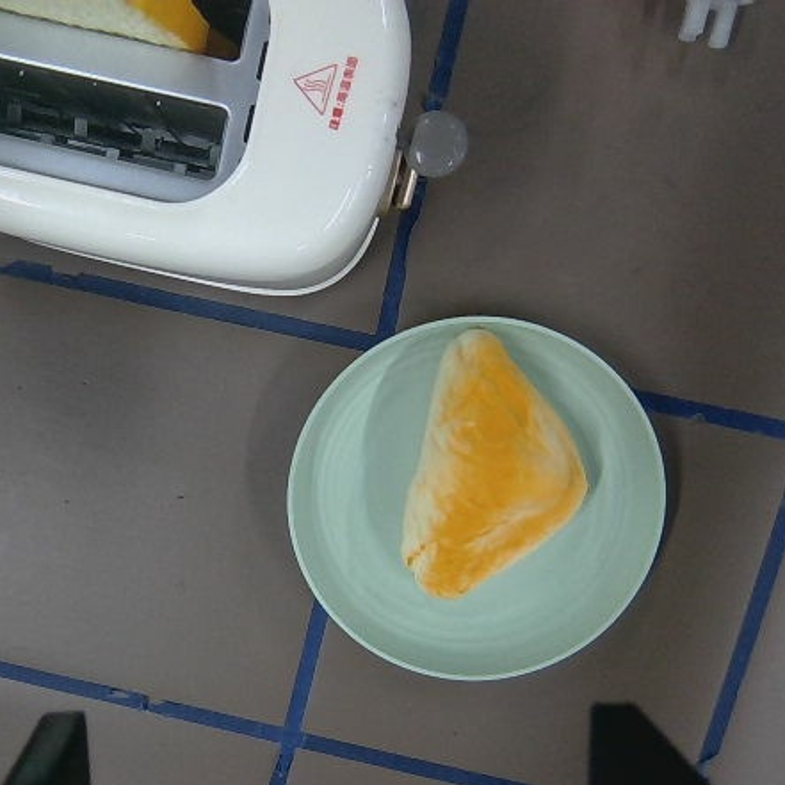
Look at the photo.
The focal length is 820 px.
### How far ahead of your fingertips is the lever knob at (437, 145), counting only the way the gripper faces (mm)? Leave out the unit.
162

### Give the lateral move that would center the gripper on the lever knob at (437, 145). Report lengths in mm. Leave out the unit. Count left as positive.
-49

### In the gripper's own coordinates, how far up or down is the lever knob at (437, 145) from its approach axis (mm)? Leave out the unit. Positive means up.
+150

